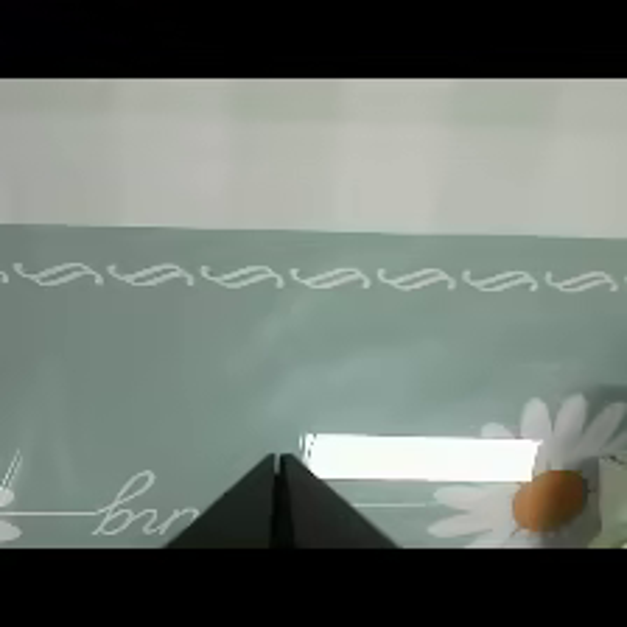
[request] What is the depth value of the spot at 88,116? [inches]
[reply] 9.5in
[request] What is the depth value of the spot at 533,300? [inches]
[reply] 11.9in
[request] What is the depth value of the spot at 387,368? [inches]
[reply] 12.1in
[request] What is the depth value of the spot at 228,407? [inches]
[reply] 12.1in
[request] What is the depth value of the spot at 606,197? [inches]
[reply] 11.2in
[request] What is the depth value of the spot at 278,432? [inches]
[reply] 12.5in
